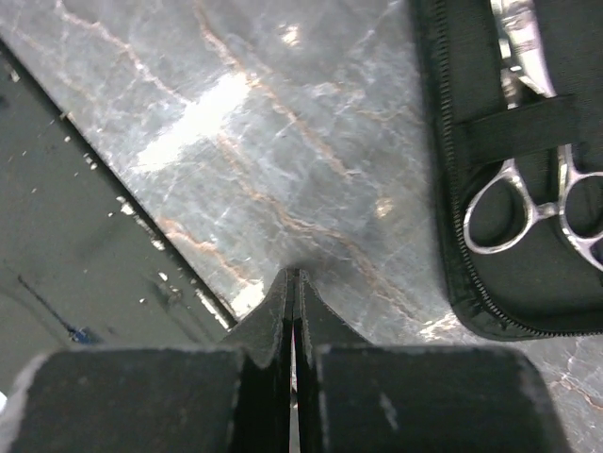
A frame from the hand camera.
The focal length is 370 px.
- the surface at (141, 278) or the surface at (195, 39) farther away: The surface at (141, 278).
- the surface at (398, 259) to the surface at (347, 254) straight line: 20 mm.
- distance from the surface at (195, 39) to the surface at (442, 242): 118 mm.
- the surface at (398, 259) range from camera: 147 mm.
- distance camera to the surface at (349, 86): 132 mm.
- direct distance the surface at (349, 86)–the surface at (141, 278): 115 mm.
